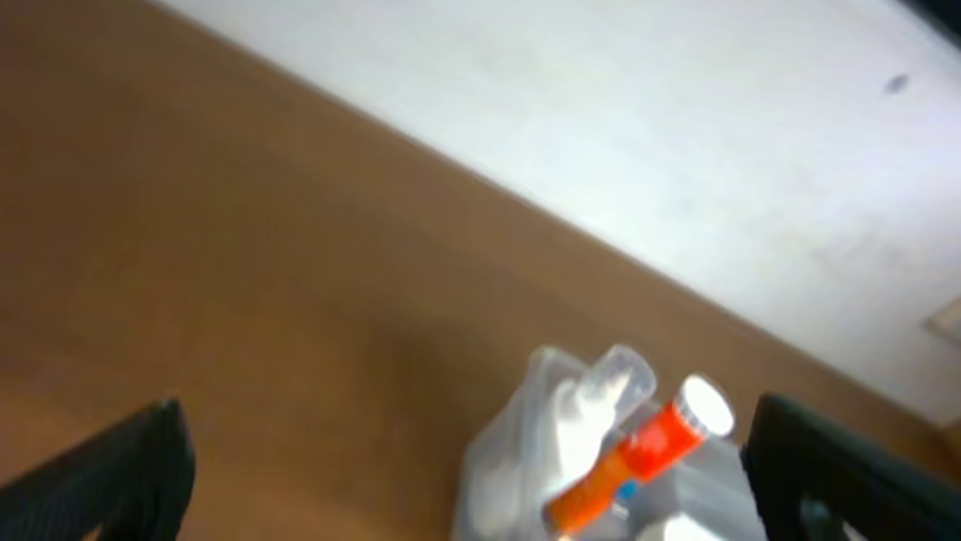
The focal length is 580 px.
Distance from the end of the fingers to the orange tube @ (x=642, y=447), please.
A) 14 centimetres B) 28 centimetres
B) 28 centimetres
